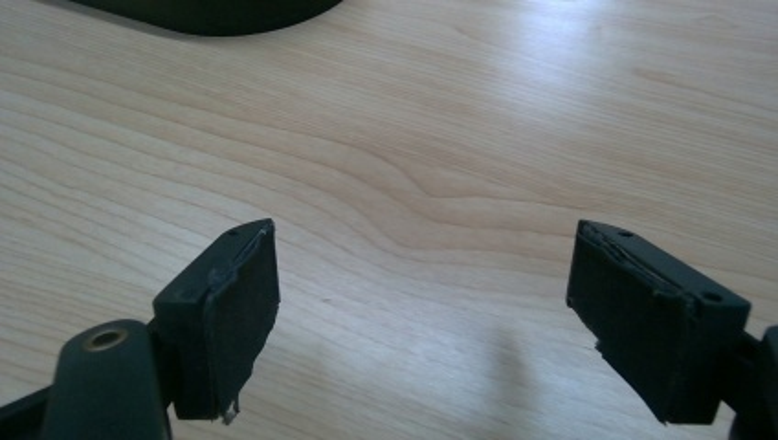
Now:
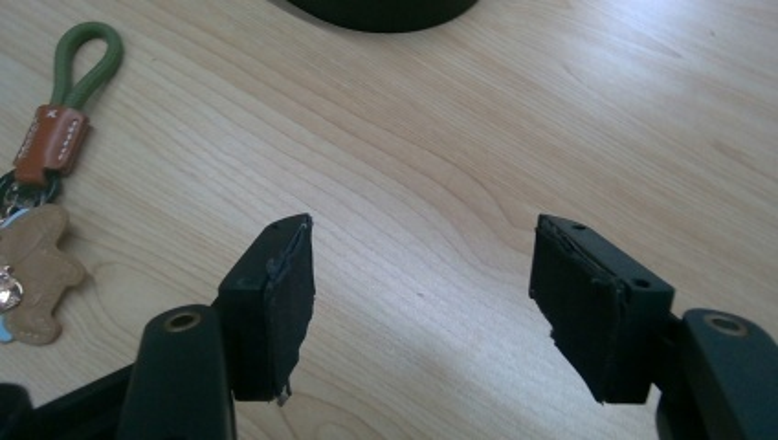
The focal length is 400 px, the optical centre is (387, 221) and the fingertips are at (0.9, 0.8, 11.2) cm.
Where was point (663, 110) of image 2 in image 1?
[571, 50]
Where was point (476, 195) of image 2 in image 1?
[380, 171]
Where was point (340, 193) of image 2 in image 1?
[214, 203]
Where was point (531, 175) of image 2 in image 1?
[441, 138]
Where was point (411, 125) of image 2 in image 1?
[295, 115]
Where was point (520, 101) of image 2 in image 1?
[415, 69]
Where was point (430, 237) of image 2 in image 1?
[330, 229]
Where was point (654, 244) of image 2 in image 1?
[599, 182]
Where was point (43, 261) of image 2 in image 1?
out of view
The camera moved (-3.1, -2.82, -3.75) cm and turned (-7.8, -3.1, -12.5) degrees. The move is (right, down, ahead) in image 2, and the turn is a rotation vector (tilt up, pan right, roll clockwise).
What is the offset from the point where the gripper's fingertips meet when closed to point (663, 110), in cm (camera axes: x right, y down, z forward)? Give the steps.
In image 1: (571, 50)
Lens distortion: small
Without the rotation = (571, 50) rotated by (7.8, 3.1, 12.5) degrees = (654, 27)
Shift in y = 27 - 110 = -83 px
Pixels from centre = 27 - 221 = -194 px
Depth = (focal length × move down - pixels from centre × move ahead) / shift = (400 × (-2.82) - (-194) × (-3.75)) / (-83) = (-1128 - 727.5) / (-83) = -1855.5 / (-83) = 22.4 cm
Right of the camera ≈ 15.7 cm
Down from the camera ≈ -6.3 cm
Offset = (right, down, depth) - fingertips = (15.7, -6.3, 22.4) - (0.9, 0.8, 11.2) = (14.8, -7.1, 11.2) cm
Would the fingertips close on that exact spot? no
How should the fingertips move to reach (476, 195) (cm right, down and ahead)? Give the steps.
In image 1: (380, 171)
Lens distortion: small
Without the rotation = (380, 171) rotated by (7.8, 3.1, 12.5) degrees = (419, 117)
Shift in y = 117 - 195 = -78 px
Pixels from centre = 117 - 221 = -104 px
Depth = (focal length × move down - pixels from centre × move ahead) / shift = (400 × (-2.82) - (-104) × (-3.75)) / (-78) = (-1128 - 390) / (-78) = -1518 / (-78) = 19.5 cm
Right of the camera = (x - centre x) × depth / focal length = (476 - 387) × 19.5 / 400 = 4.3 cm
Down from the camera = (y - centre y) × depth / focal length = (195 - 221) × 19.5 / 400 = -1.3 cm
Offset = (right, down, depth) - fingertips = (4.3, -1.3, 19.5) - (0.9, 0.8, 11.2) = (3.4, -2.1, 8.3) cm
Would the fingertips close on that exact spot? no
